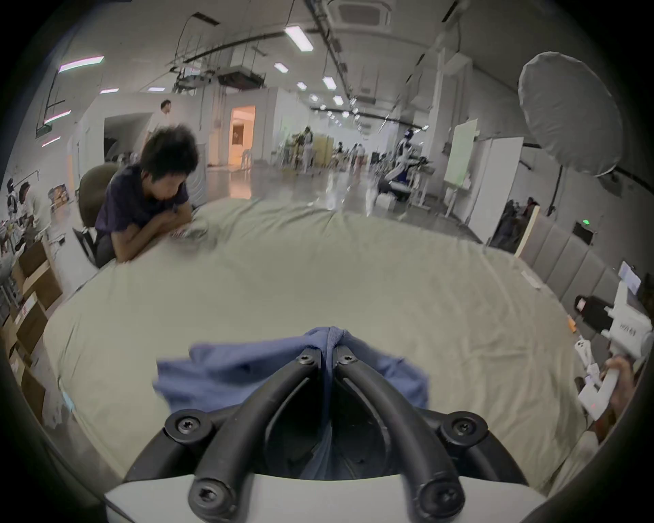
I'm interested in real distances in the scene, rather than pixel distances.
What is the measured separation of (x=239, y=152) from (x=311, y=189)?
169.23 inches

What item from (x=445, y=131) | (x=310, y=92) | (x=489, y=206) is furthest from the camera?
(x=310, y=92)

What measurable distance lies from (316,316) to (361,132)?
279.90 inches

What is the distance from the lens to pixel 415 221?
276.5 cm

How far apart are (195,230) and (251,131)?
265.28 inches

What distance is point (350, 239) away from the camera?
0.711 meters

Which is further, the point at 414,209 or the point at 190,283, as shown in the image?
the point at 414,209

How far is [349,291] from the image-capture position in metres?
0.466

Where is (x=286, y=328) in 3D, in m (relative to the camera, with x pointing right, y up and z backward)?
(-0.078, -0.125, -0.351)

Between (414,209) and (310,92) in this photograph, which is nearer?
(414,209)

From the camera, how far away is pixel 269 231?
691 millimetres

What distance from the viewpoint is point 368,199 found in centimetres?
350.3

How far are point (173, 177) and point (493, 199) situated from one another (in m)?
3.528

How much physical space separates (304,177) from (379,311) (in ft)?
16.039

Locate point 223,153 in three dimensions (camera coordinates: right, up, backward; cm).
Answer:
(-368.8, 391.5, -557.9)

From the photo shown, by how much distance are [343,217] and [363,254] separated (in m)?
0.349

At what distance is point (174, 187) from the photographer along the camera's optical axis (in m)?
0.499

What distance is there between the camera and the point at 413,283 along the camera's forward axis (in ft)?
1.730

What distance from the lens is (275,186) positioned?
3.589 m

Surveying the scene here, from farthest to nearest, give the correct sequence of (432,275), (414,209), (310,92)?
(310,92) → (414,209) → (432,275)

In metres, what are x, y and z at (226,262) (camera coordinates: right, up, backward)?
(-0.280, 0.002, -0.495)

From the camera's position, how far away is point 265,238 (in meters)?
0.640

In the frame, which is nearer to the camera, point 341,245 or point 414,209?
point 341,245
